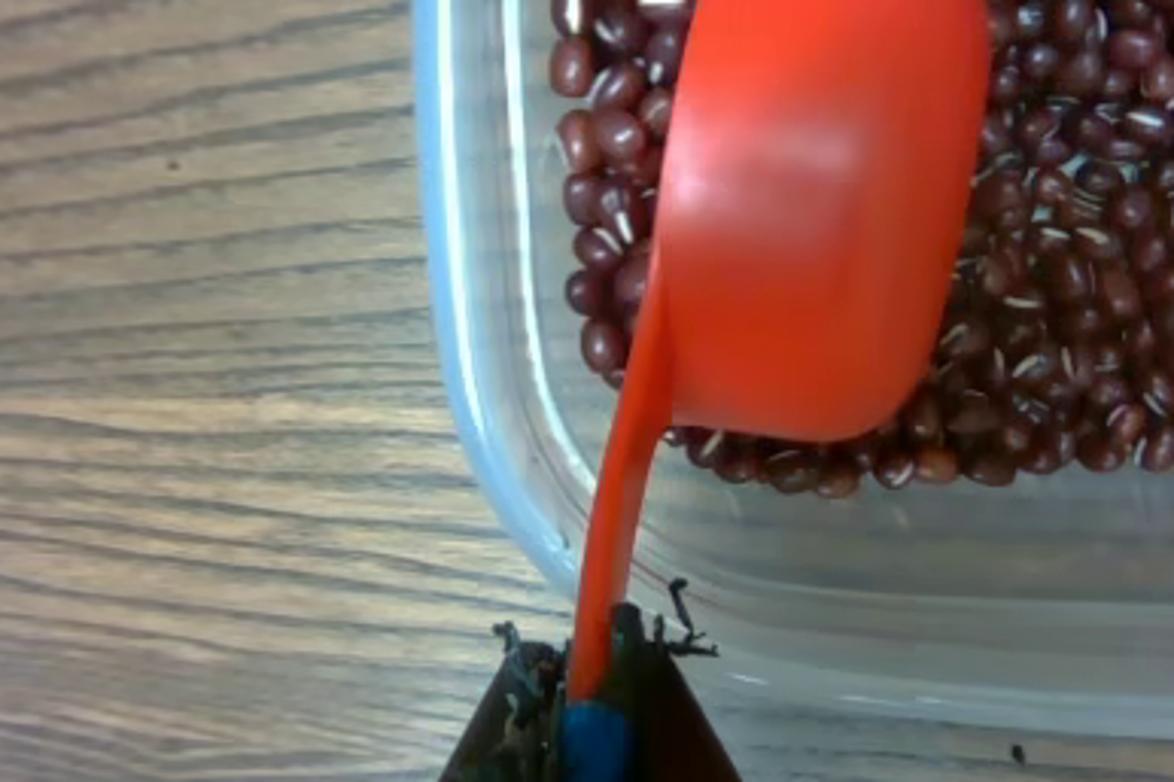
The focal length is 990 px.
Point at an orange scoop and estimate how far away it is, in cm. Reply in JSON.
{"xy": [837, 53], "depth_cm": 9.2}
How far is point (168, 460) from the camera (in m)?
0.197
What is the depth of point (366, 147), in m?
0.181
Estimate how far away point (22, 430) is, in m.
0.203
